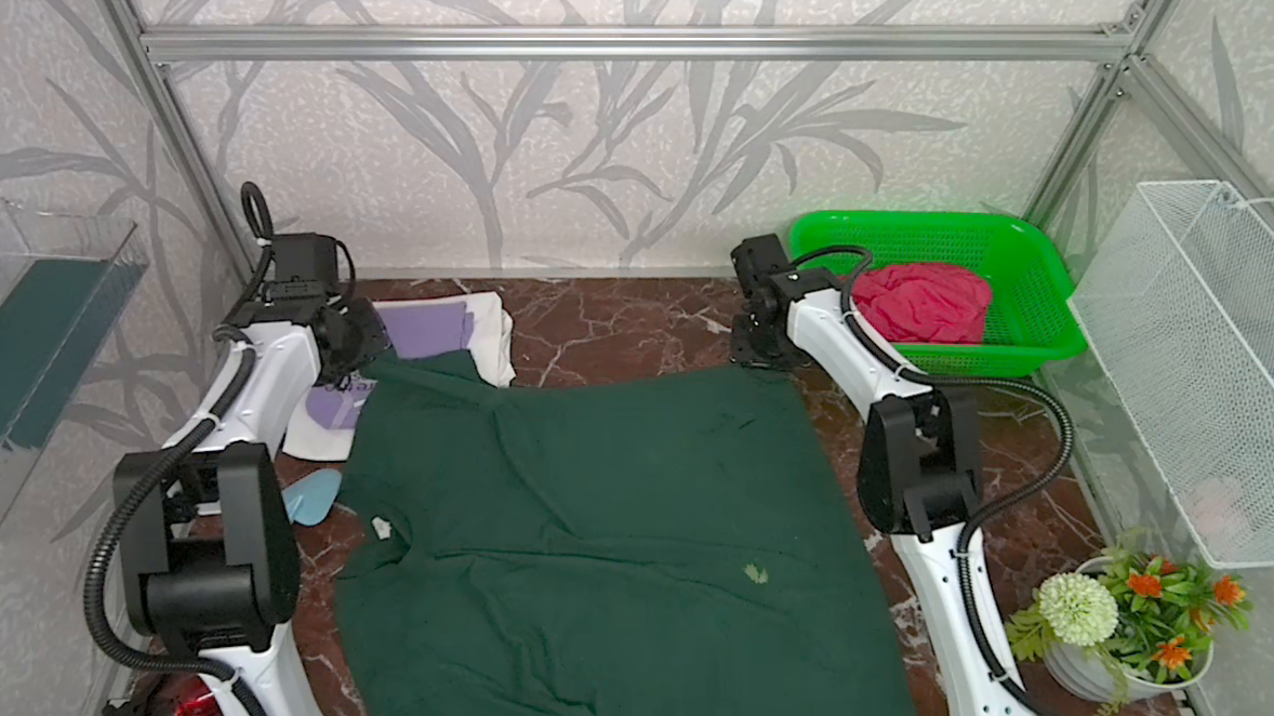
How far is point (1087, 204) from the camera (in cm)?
110.2
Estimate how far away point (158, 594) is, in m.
0.507
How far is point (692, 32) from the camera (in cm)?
98.5
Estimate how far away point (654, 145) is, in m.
1.118
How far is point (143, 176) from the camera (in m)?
1.013
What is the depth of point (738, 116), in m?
1.085
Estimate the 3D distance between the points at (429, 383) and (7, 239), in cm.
45.4
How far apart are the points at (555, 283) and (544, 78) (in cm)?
32.5
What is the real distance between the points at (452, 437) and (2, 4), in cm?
64.6
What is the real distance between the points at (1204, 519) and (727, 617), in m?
0.470
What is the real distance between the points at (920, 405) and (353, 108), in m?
0.798
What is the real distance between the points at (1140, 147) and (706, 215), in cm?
55.9
